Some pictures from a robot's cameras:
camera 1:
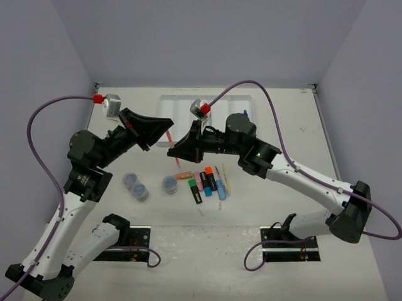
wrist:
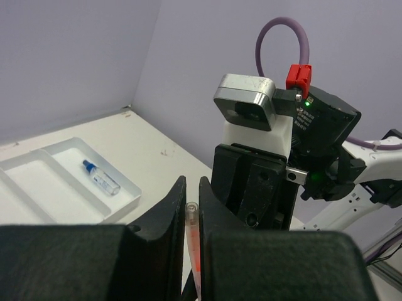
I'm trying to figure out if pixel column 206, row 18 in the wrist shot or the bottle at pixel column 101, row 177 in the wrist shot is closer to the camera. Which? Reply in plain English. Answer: The bottle at pixel column 101, row 177 in the wrist shot sits closer.
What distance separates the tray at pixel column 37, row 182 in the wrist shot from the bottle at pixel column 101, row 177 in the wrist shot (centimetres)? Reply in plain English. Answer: Estimated: 14.1 centimeters.
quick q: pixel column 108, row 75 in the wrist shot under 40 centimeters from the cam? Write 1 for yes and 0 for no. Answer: 0
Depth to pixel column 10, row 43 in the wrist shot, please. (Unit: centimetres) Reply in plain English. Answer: Depth: 52.8 centimeters.
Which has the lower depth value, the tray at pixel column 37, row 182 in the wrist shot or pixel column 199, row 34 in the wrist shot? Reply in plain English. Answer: The tray at pixel column 37, row 182 in the wrist shot is closer.
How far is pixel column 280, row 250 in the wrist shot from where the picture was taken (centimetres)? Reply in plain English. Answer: 3.1 centimeters from the camera.
